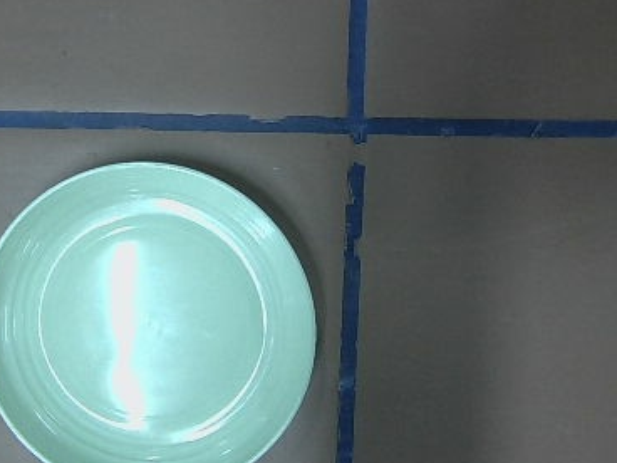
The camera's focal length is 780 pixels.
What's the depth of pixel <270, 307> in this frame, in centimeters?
Around 48 cm.
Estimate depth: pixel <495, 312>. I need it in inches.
19 in.
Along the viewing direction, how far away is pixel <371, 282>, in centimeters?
The depth is 48 cm.
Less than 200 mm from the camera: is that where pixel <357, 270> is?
no
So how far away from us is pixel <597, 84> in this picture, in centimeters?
Somewhere near 48 cm.
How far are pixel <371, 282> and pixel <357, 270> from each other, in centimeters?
Around 1 cm.
